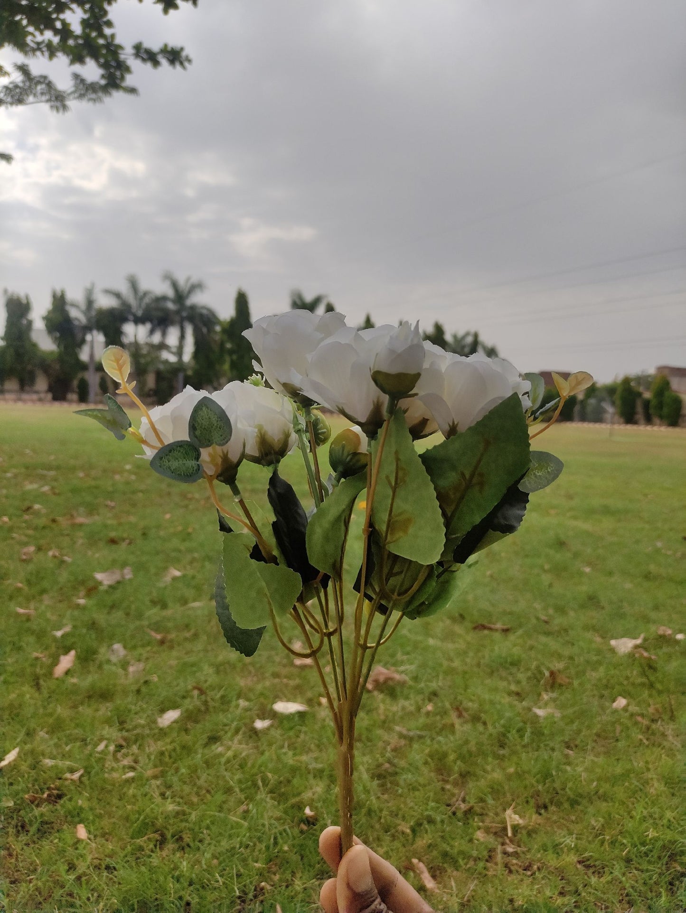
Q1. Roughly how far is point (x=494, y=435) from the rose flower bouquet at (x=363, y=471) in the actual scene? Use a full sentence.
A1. distance from point (x=494, y=435) to the rose flower bouquet at (x=363, y=471) is roughly 2.8 inches

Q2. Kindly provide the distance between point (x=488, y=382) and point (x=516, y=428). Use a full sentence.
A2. The estimated distance from point (x=516, y=428) to point (x=488, y=382) is 1.0 inches.

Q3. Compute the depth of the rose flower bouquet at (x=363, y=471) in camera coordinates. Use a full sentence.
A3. From the lens, the rose flower bouquet at (x=363, y=471) is about 12.9 inches away.

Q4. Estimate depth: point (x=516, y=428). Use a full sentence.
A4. The camera is separated from point (x=516, y=428) by 11.1 inches.

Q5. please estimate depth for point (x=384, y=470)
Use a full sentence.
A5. Along the camera's viewing axis, point (x=384, y=470) is 11.6 inches out.

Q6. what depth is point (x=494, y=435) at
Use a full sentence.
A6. Judging by eye, point (x=494, y=435) is 11.2 inches from the camera.

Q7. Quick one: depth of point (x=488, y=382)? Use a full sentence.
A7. In this image, the depth of point (x=488, y=382) is roughly 11.4 inches.

